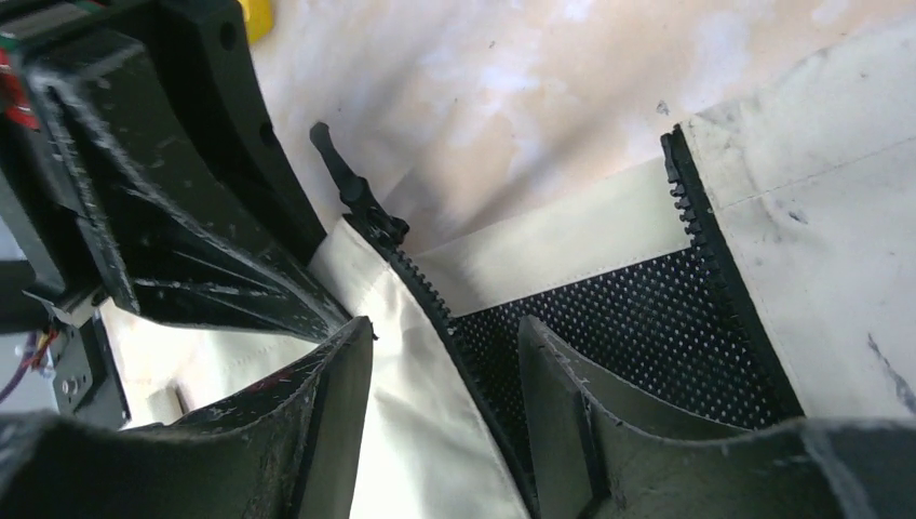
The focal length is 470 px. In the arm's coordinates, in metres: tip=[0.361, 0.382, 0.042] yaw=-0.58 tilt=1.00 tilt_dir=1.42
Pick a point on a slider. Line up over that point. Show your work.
Slider: pixel (373, 222)
Spot straight below the gripper: (480, 320)
Offset right in the image ≈ -0.030 m
Offset up in the image ≈ 0.035 m
Image right, in the arm's axes = (cos(yaw), sin(yaw)) = (cos(-0.58), sin(-0.58)) = (0.836, -0.548)
Image up, in the arm's axes = (-sin(yaw), cos(yaw)) = (0.548, 0.836)
Move = offset right × image right + offset up × image up = -0.030 × (0.836, -0.548) + 0.035 × (0.548, 0.836) = (-0.006, 0.046) m
Goal = tip + move = (0.361, 0.382) + (-0.006, 0.046) = (0.355, 0.428) m
Length of the move = √((-0.006)² + 0.046²) = 0.046 m
Lined up before the move (within 0.02 m)? 0.046 ≥ 0.02, so no
